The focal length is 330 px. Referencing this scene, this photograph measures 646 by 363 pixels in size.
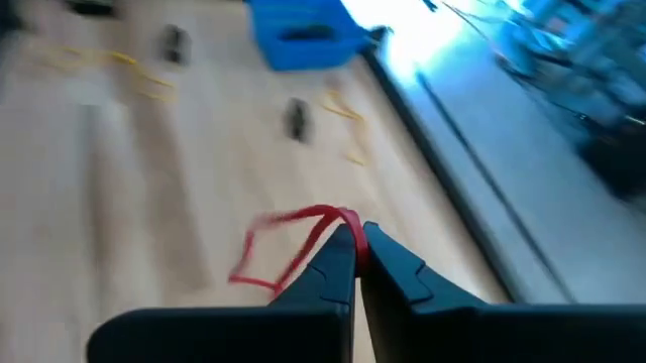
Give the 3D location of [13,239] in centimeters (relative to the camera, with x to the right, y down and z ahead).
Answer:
(-25.6, 4.7, 26.4)

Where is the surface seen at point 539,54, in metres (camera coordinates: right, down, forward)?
(1.822, -1.097, 2.821)

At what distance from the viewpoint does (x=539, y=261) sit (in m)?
1.657

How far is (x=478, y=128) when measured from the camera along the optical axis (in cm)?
210.6

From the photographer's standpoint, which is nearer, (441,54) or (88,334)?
(88,334)

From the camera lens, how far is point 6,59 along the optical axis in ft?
1.132

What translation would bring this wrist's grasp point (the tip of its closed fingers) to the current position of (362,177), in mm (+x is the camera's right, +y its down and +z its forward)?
(33, -23, 314)

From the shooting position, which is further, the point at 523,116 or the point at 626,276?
the point at 523,116

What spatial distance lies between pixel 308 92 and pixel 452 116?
71.61 inches

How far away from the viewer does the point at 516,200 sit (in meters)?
1.850

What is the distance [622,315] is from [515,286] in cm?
41.8

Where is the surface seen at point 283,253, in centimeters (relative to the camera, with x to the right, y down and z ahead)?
(-4.7, 7.4, 33.4)

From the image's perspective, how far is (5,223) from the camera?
268mm

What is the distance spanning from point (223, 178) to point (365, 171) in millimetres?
179

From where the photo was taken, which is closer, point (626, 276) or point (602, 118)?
point (626, 276)

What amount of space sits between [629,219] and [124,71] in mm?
2837

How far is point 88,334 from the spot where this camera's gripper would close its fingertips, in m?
0.258

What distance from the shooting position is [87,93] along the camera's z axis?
35.7cm

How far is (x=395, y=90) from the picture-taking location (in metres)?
0.522

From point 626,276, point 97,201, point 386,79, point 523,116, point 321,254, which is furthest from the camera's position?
point 523,116

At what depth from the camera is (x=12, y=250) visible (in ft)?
0.854

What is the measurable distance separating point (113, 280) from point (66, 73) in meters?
0.249

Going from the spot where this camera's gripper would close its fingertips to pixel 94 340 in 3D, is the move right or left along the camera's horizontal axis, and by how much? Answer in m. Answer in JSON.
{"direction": "left", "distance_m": 0.036}

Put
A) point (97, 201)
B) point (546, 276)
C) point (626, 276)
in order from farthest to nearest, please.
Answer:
point (626, 276) > point (546, 276) > point (97, 201)

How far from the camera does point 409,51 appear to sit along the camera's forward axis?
2338 millimetres

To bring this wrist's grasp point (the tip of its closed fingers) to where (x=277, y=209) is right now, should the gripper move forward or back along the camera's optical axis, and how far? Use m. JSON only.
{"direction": "forward", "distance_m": 0.250}

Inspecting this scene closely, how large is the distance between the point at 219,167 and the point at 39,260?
0.558 feet
